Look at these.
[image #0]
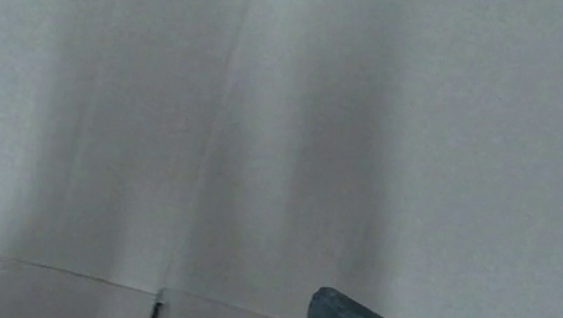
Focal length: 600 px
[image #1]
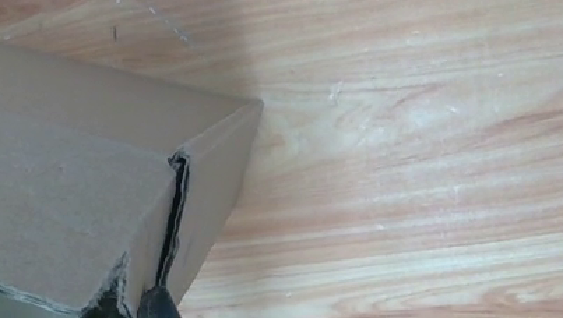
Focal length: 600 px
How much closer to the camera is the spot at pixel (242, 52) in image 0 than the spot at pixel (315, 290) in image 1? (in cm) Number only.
18.4
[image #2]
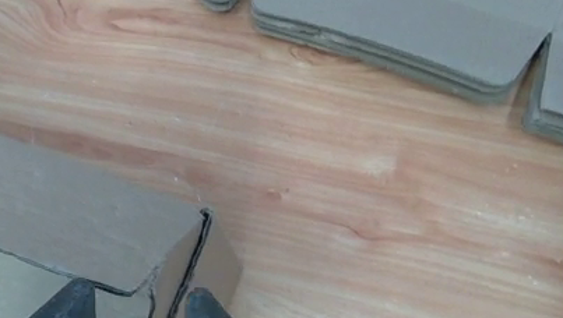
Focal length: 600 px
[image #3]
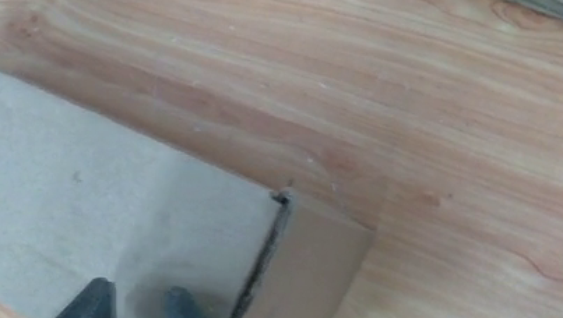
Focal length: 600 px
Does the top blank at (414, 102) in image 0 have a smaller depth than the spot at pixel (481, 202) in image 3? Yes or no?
Yes.
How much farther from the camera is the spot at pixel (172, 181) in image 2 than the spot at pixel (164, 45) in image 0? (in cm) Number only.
23.4
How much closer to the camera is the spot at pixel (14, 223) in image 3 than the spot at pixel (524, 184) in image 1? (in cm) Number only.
16.7
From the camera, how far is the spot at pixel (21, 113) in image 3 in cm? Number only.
16.2
